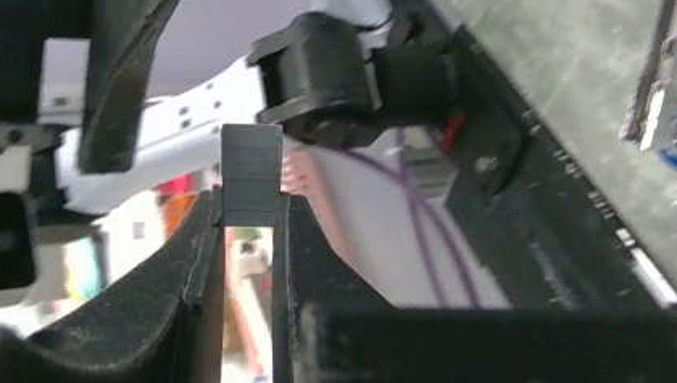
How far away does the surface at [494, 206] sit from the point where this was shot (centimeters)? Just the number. 50.8
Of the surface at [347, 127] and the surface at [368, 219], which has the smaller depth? surface at [347, 127]
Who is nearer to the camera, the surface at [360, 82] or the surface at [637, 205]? surface at [637, 205]
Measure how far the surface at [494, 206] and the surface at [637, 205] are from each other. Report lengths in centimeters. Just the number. 12.7
